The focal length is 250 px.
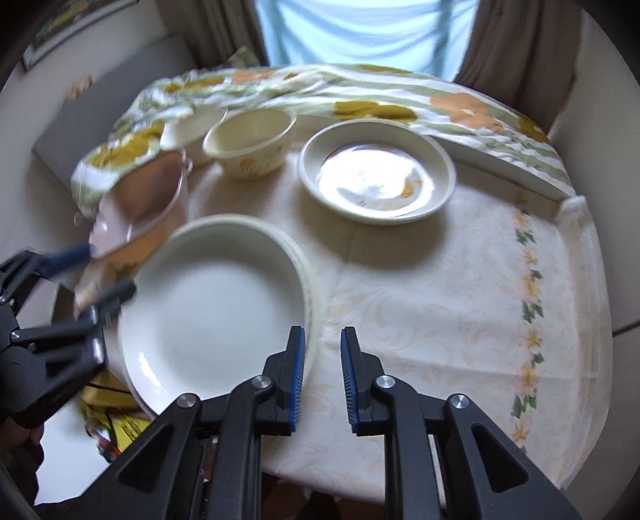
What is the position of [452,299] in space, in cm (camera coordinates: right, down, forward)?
(11.9, 2.3, 19.9)

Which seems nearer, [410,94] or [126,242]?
[126,242]

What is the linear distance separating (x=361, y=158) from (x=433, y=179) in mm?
92

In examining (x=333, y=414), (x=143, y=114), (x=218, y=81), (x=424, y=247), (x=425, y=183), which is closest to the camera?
(x=333, y=414)

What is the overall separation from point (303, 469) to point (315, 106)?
0.86 m

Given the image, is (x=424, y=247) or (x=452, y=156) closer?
(x=424, y=247)

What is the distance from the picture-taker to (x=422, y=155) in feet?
0.86

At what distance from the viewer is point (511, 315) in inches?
7.28

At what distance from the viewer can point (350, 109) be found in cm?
63.7

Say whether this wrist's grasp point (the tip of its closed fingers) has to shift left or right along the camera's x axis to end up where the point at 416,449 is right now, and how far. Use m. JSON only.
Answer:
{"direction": "right", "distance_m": 0.023}

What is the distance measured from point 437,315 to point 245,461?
0.628ft

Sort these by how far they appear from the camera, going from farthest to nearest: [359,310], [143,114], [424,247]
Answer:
[143,114] > [424,247] > [359,310]

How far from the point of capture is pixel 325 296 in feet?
0.69

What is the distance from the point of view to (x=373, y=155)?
0.28 m

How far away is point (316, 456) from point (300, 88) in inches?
40.14

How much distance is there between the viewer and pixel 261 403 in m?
0.07

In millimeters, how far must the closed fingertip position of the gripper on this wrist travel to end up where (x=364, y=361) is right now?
43

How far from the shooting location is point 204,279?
20.6cm

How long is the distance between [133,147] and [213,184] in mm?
646

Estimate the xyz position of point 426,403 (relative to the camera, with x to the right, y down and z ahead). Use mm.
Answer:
(35, 43, 68)

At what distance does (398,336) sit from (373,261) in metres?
0.07

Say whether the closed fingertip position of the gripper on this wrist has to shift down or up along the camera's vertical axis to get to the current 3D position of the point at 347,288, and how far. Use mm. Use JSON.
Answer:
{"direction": "up", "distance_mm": 23}

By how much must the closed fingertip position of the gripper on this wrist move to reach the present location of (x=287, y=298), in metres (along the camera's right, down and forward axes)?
(-0.026, -0.017, 0.056)

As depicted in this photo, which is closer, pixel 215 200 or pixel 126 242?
pixel 126 242

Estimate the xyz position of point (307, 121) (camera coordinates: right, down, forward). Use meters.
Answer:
(-0.017, -0.212, 0.295)

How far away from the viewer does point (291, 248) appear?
0.17 m

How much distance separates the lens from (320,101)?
678 millimetres
